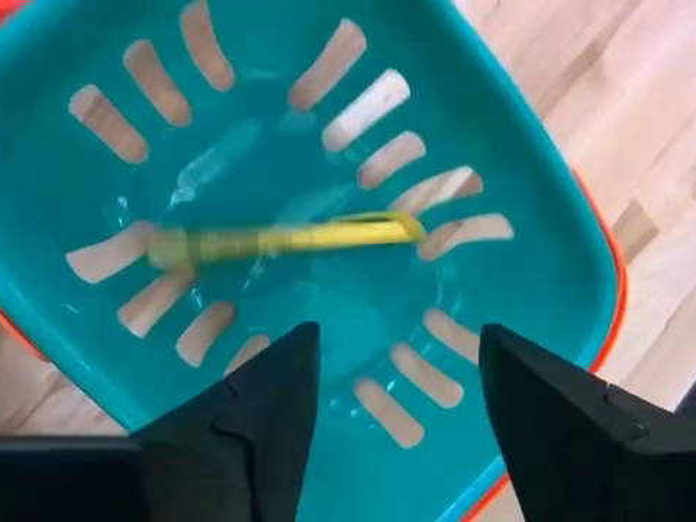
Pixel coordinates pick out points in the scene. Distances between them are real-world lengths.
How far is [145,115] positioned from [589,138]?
0.826ft

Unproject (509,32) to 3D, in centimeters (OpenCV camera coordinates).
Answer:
(9.4, -13.2, 26.8)

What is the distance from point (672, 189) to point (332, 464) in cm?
28.0

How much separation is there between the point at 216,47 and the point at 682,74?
296 mm

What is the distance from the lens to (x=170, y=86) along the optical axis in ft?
0.72

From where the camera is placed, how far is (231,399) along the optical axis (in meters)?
0.07

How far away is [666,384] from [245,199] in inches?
11.99

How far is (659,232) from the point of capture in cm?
30.4

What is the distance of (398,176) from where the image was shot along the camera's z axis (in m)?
0.25

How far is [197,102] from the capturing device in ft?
0.74

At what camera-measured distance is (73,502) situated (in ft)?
0.12

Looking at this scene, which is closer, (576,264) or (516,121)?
(516,121)

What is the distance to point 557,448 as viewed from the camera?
72 mm

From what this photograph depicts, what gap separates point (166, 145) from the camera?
0.22 metres

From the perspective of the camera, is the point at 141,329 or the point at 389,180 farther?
the point at 389,180

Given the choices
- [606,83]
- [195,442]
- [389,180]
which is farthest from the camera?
[606,83]

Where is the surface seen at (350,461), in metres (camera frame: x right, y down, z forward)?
(0.001, 0.098, 0.228)

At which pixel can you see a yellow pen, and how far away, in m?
(284, 238), 0.241 m
